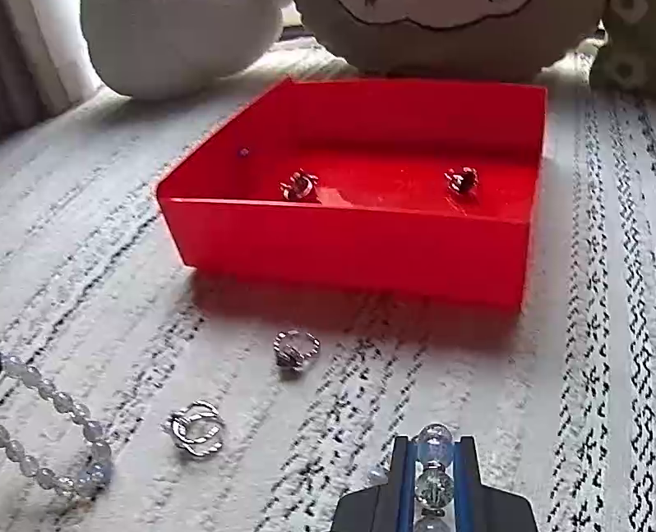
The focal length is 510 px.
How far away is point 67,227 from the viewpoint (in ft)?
1.319

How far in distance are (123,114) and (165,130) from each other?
6.25 inches

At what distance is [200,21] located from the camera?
532mm

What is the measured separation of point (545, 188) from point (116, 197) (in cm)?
35.0

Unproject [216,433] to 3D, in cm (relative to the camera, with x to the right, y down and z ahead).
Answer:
(-5.1, 7.1, 20.9)

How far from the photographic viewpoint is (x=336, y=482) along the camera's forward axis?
18.0 centimetres

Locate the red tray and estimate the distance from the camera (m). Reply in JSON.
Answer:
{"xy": [352, 266], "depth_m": 0.248}

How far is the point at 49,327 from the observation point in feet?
0.975

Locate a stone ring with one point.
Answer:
(295, 348)

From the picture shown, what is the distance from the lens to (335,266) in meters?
0.252

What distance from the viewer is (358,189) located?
0.340 metres

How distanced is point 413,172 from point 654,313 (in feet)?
0.620

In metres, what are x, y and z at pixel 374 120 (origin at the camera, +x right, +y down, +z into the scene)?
(0.032, -0.112, 0.375)

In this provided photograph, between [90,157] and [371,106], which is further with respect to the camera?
[90,157]

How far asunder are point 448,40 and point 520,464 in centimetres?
41.2

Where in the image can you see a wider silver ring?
(196, 428)

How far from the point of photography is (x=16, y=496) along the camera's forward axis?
199mm

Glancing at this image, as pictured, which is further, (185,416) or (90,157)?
(90,157)

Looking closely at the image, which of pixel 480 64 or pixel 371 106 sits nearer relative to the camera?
pixel 371 106

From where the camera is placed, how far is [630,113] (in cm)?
39.0
